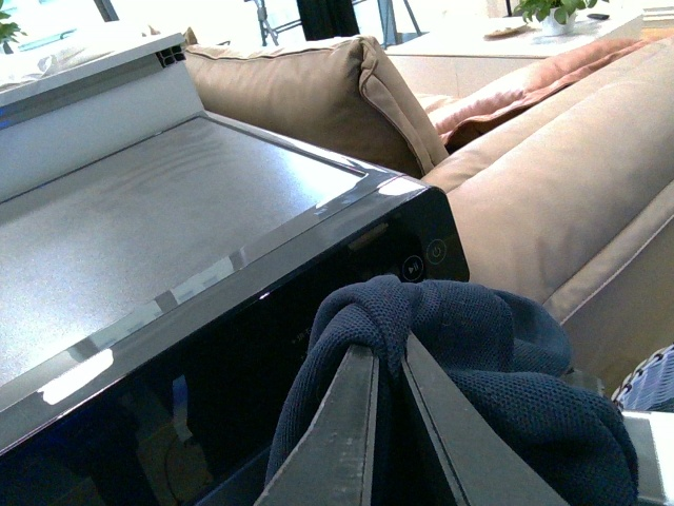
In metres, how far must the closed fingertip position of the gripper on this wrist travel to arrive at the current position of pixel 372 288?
0.01

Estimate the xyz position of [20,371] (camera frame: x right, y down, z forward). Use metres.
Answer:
(-0.187, 0.066, 0.246)

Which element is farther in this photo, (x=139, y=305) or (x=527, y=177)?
(x=527, y=177)

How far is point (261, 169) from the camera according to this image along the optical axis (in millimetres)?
426

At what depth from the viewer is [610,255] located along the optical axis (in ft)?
1.63

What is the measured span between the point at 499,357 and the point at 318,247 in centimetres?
16.9

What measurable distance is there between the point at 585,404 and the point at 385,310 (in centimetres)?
4.7

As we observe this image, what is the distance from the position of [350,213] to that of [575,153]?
0.40 meters

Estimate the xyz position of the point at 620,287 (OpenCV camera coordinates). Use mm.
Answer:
(350, 35, 513)

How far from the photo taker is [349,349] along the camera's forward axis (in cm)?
8.5

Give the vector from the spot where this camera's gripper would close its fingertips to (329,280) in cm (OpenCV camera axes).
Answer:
(-1.5, -0.5, 16.6)

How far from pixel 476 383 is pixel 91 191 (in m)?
0.55

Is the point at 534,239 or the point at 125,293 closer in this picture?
the point at 125,293

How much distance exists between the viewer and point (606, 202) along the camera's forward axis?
0.50m

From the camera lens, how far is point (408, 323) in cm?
9.2

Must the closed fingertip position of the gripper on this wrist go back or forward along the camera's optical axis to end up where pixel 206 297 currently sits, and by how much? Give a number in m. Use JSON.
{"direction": "forward", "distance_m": 0.155}

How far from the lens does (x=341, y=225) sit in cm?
28.8

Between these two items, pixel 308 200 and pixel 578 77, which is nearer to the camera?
pixel 308 200

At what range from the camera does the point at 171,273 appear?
0.30 meters

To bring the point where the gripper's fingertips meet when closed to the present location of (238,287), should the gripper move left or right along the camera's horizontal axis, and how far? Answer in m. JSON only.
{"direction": "left", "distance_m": 0.070}

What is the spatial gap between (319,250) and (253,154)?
244mm

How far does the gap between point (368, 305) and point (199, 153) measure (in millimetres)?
491

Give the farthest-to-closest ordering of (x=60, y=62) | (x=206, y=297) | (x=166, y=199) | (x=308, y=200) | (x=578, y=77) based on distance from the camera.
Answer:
(x=578, y=77)
(x=60, y=62)
(x=166, y=199)
(x=308, y=200)
(x=206, y=297)

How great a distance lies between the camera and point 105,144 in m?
0.62

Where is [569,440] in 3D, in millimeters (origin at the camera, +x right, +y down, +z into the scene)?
(49, 38, 88)

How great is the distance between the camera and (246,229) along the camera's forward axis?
1.080 feet

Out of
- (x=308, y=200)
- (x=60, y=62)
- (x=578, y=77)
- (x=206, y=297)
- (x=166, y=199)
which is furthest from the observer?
(x=578, y=77)
